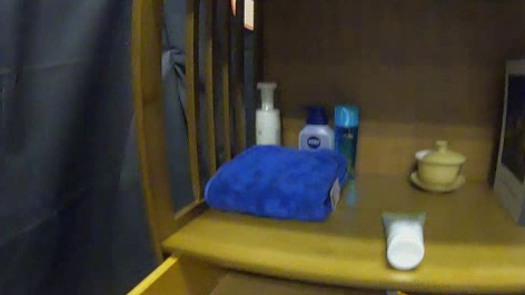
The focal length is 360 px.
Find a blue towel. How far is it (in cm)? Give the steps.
Location: (273, 183)
Edge pixels: (213, 176), (337, 187)
Span in the image = sqrt((337 - 213)**2 + (187 - 176)**2) = 124 px
Real span ~ 18.7 cm
Distance from the camera = focal length * real span / span in the image = 360 * 18.7 / 124 = 54.3 cm
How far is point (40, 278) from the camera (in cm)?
69.4
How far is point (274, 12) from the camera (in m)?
0.671
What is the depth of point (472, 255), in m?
0.370
